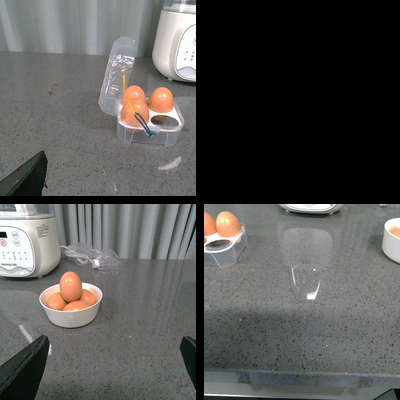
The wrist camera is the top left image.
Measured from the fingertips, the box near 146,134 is 6.8 inches away.
